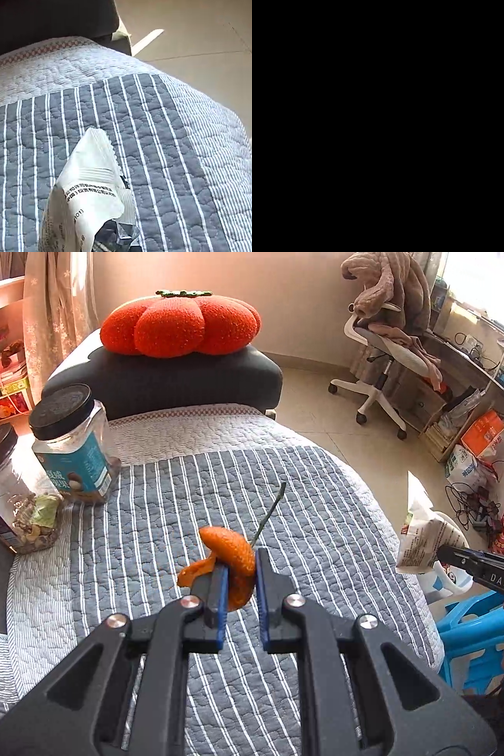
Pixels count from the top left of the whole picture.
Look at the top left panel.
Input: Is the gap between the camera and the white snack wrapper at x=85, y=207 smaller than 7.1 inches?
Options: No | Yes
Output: Yes
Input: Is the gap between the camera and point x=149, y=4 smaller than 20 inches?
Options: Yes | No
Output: No
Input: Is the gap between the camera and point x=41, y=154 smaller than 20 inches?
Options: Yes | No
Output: Yes
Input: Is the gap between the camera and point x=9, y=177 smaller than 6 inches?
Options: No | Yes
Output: No
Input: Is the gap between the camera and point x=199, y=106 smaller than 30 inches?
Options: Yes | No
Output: Yes
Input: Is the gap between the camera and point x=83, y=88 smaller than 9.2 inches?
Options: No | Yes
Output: No
